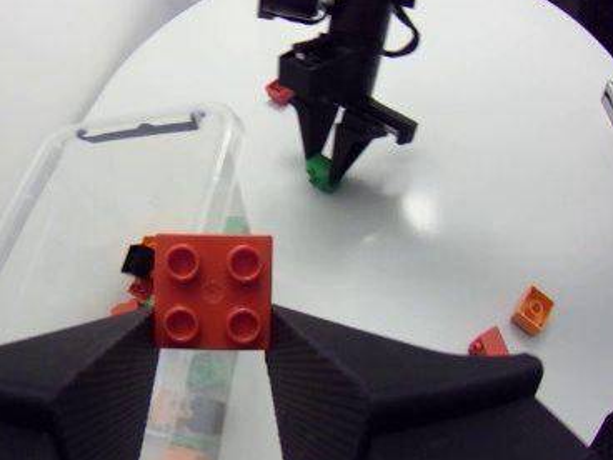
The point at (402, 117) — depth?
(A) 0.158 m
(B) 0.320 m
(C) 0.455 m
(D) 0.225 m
(B)
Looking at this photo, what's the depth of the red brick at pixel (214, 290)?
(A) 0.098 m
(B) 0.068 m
(A)
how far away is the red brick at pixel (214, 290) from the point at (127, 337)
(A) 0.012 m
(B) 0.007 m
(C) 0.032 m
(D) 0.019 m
(C)
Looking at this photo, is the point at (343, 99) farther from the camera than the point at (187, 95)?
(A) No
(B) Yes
(A)
